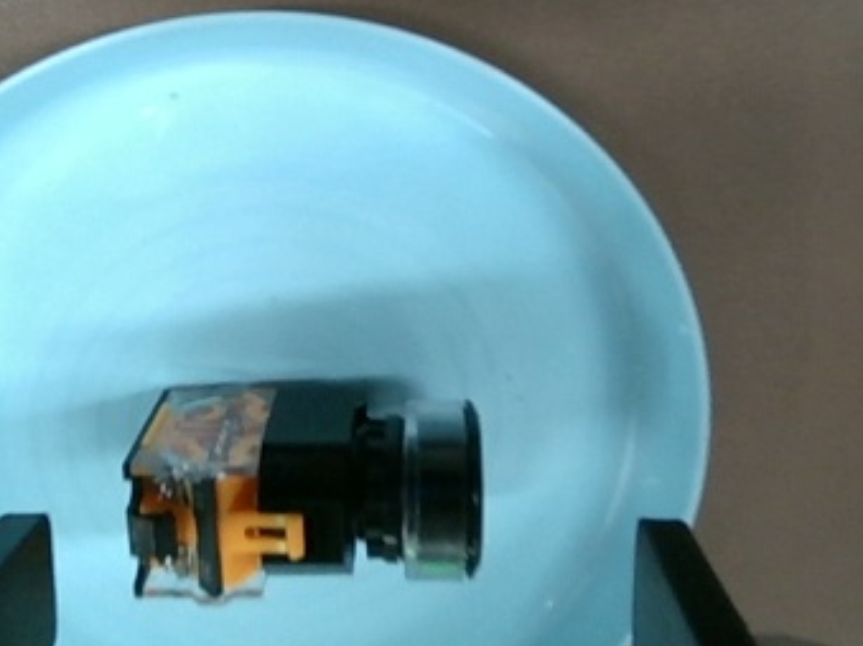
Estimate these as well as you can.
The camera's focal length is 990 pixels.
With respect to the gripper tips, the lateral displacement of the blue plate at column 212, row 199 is 29 millimeters left.
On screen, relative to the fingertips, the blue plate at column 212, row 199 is higher.
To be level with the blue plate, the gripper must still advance 43 millimeters.
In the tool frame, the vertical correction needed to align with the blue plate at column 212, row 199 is 59 millimeters up.
